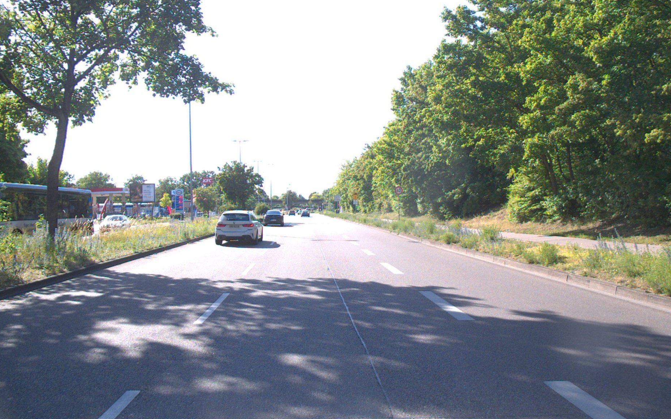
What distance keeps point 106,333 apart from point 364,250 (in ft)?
49.5

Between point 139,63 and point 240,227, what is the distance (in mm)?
7381

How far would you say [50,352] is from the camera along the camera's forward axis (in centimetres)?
646

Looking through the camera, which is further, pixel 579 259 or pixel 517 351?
pixel 579 259

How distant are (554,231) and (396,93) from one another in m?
29.5

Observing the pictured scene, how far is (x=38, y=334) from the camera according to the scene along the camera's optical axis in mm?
7325

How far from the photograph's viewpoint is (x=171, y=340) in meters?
6.92

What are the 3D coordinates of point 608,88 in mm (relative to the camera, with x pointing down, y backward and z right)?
(-3550, -17800, 8370)

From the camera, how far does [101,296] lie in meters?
10.6

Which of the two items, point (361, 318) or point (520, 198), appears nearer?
point (361, 318)

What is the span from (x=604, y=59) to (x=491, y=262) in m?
6.71

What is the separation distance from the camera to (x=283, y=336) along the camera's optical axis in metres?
7.12

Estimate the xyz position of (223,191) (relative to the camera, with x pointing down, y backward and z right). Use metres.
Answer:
(-2.00, -67.64, -12.93)

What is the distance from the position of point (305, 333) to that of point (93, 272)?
901 centimetres

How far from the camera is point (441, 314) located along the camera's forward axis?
8548mm

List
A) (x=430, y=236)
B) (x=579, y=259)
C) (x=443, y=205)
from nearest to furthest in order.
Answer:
(x=579, y=259)
(x=430, y=236)
(x=443, y=205)

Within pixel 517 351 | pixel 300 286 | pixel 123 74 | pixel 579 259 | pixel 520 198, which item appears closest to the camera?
pixel 517 351

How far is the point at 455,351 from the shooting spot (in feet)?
21.2

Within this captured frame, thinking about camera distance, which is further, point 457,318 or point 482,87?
point 482,87

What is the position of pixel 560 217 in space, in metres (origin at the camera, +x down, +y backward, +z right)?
(0.33, -26.87, 10.40)

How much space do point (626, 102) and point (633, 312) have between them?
11.1m

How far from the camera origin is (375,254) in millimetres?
19693

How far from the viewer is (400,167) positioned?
51.5 m
